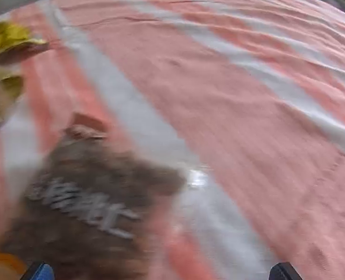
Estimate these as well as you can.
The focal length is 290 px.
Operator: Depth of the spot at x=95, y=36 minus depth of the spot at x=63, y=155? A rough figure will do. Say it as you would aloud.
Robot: Six inches
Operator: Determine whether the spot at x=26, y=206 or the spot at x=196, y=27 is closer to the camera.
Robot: The spot at x=26, y=206
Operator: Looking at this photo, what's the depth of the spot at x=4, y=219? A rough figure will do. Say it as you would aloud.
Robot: Five inches
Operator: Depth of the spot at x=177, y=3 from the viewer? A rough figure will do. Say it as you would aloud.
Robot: Fourteen inches
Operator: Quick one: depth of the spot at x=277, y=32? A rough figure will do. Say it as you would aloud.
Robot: Eleven inches
